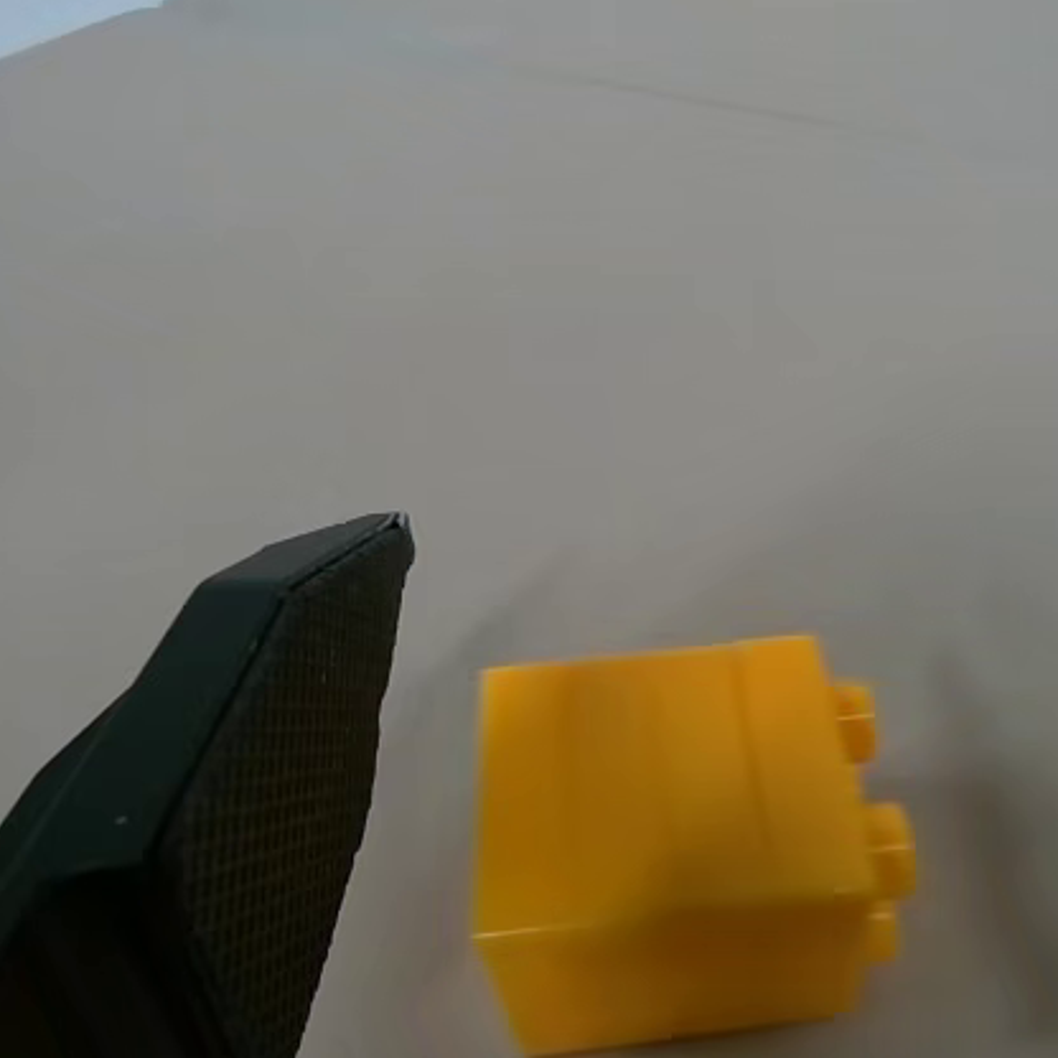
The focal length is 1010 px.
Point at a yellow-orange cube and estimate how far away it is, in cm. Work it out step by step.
Position in the image: (682, 838)
Endpoints: (476, 868), (909, 821)
Apparent size = √((909 − 476)² + (868 − 821)²) = 436 px
Real size ≈ 4.6 cm
Distance from the camera = focal length × real size / apparent size = 1010 × 4.6 / 436 = 10.7 cm
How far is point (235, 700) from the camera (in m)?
0.064
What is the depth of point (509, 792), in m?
0.105
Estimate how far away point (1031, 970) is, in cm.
11.4
